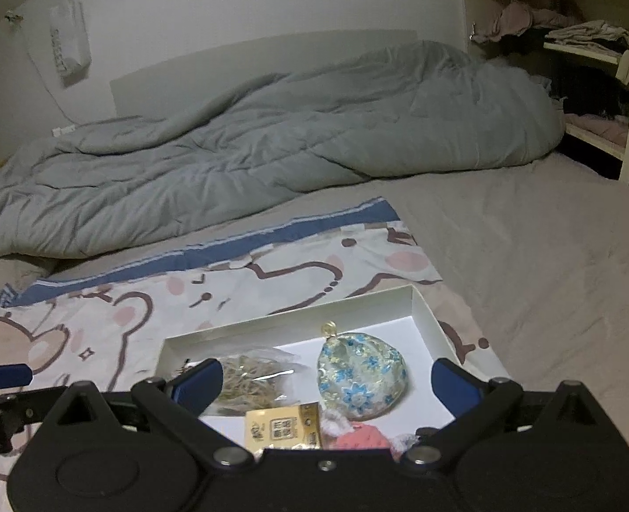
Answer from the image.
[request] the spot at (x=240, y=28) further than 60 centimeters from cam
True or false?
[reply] true
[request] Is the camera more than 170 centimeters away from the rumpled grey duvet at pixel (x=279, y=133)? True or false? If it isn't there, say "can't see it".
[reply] false
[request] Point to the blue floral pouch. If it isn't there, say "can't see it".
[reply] (x=361, y=374)
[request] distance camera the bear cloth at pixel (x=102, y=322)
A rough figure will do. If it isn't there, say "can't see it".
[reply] 47 centimeters
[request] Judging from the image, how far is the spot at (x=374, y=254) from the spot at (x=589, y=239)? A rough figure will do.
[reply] 44 centimeters
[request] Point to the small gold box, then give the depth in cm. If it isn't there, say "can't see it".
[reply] (x=283, y=428), 27 centimeters
